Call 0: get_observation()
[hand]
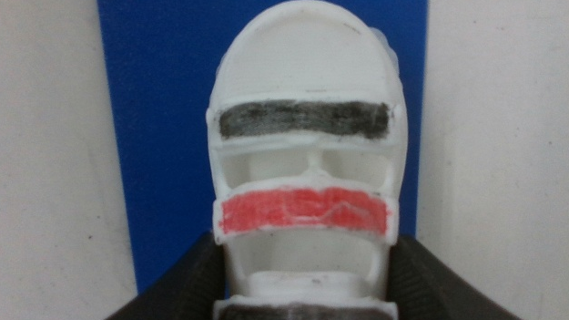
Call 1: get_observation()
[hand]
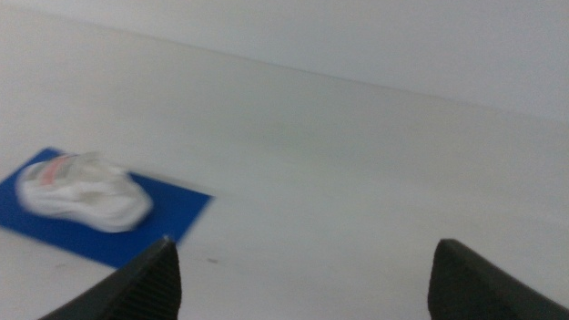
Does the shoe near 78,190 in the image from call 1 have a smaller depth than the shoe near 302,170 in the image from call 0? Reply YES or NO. NO
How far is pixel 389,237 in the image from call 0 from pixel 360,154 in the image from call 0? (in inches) 1
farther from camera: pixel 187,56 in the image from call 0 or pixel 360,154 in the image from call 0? pixel 187,56 in the image from call 0
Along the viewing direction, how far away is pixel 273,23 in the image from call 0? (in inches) 4
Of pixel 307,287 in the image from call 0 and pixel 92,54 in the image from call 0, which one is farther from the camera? pixel 92,54 in the image from call 0
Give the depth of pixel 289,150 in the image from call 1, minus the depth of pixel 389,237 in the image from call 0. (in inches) 14
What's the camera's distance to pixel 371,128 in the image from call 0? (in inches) 4
